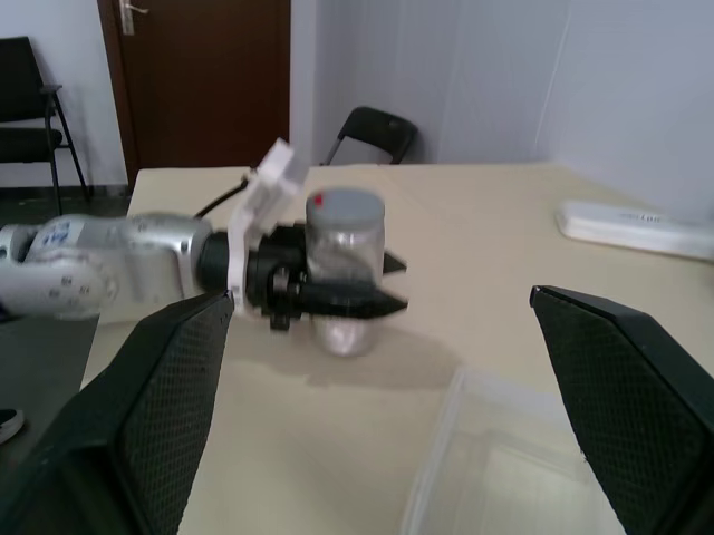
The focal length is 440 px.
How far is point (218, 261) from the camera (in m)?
0.28
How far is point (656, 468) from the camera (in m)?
0.06
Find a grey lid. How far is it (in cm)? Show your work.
Position in the image: (338, 206)
Edges: (306, 208), (384, 208)
Span in the image = 384 − 306 = 78 px
Physical span ≈ 5.1 cm
Distance = focal length × physical span / span in the image = 440 × 5.1 / 78 = 28.8 cm
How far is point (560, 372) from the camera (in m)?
0.09
